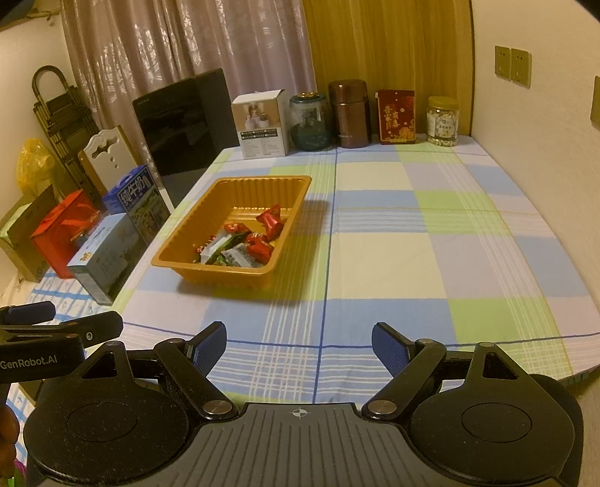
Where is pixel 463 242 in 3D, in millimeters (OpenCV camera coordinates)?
(284, -30, 425)

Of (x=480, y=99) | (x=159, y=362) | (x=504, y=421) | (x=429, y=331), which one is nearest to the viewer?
(x=504, y=421)

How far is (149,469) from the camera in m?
0.034

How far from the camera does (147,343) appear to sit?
0.372 meters

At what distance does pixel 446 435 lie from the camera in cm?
4.4

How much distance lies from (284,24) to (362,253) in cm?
149.8

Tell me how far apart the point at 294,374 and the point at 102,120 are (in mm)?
2432

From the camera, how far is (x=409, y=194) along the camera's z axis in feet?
1.798

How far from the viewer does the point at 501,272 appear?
1.186 ft

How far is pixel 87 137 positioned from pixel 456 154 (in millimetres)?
2472

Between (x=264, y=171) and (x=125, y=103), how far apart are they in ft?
5.625

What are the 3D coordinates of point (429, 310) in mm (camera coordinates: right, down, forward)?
(175, 69, 345)

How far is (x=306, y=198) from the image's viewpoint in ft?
1.966

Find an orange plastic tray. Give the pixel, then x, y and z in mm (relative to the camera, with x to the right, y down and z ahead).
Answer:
(187, 239), at (-201, -35, 479)

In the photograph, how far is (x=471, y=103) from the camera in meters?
0.675

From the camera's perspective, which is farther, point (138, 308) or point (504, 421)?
point (138, 308)

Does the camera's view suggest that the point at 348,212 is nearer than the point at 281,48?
Yes

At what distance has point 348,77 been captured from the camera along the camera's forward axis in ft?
2.301
